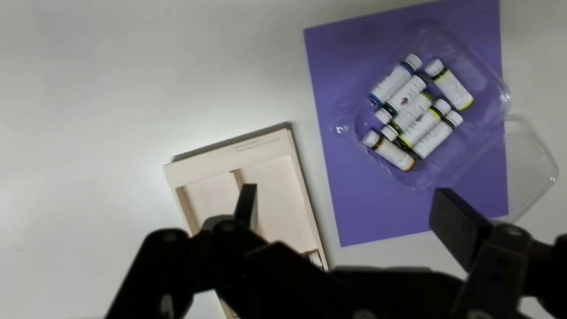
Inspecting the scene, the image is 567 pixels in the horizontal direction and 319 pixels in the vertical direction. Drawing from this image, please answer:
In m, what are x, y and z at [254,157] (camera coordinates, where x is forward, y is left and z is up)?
(0.453, 0.042, 0.005)

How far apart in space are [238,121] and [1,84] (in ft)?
1.086

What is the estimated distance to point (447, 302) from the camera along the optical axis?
0.276ft

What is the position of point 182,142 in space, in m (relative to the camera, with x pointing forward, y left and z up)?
(0.475, 0.150, 0.027)

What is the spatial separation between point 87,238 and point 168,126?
8.80 inches

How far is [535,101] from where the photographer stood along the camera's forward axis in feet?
1.529

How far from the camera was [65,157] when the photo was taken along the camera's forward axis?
0.478 meters

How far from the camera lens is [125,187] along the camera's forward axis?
490 millimetres

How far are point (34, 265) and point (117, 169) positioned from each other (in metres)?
0.215

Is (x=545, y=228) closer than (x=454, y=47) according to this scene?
No

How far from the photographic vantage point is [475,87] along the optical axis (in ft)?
1.495

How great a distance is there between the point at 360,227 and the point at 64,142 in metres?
0.457

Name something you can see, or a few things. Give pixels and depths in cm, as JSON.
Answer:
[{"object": "tub", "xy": [504, 95], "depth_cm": 46.0}, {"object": "bottles", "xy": [392, 83], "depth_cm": 43.2}, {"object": "tray", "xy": [212, 164], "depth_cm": 45.6}, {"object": "labels", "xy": [433, 139], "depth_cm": 44.1}]

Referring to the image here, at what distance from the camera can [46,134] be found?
47.0 centimetres

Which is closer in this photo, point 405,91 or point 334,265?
point 405,91

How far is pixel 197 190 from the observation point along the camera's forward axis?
19.37 inches

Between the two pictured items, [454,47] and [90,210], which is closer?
[454,47]

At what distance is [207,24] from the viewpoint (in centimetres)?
43.9
